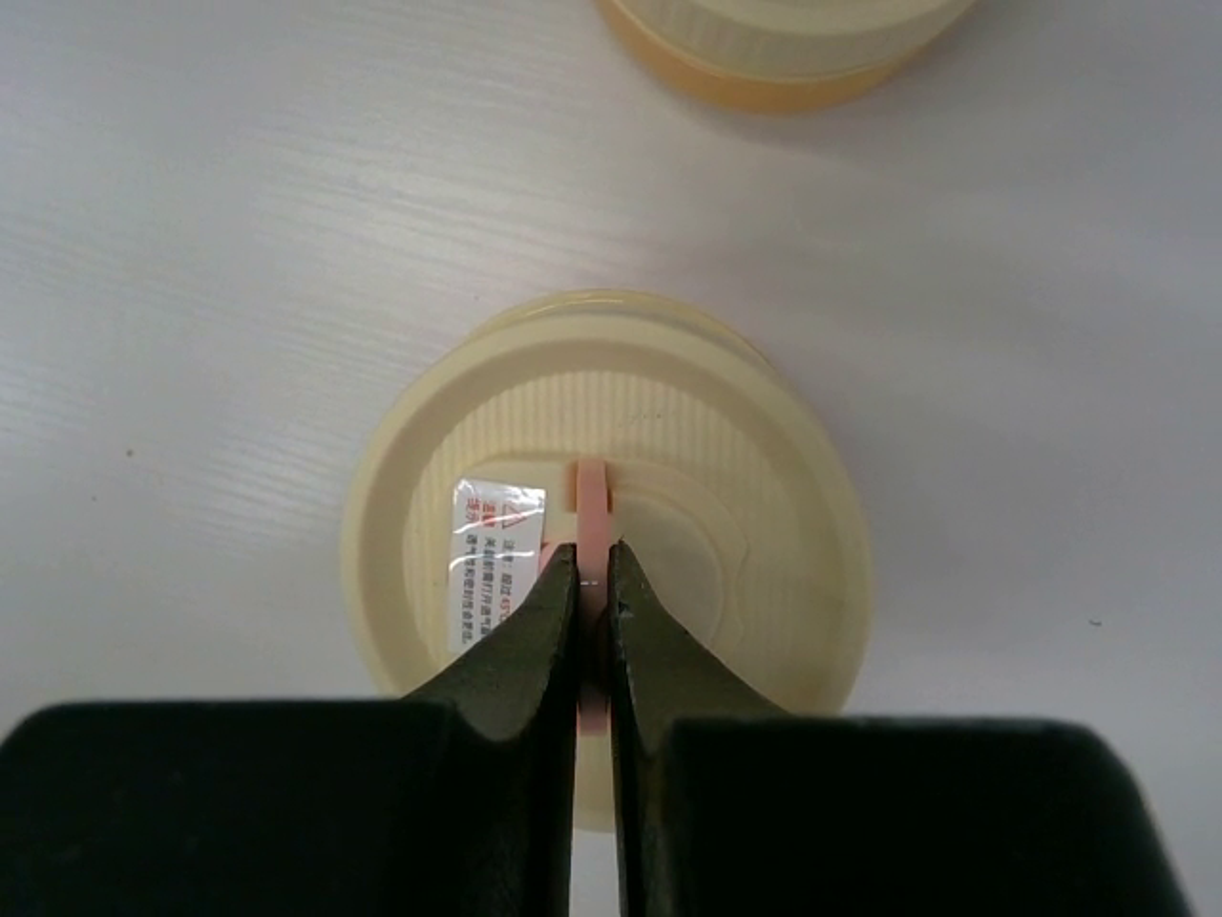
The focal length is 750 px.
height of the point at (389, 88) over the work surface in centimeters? 0.0 centimetres.
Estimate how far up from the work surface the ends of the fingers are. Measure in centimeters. 8.8 centimetres.
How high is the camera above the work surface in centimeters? 23.1 centimetres.
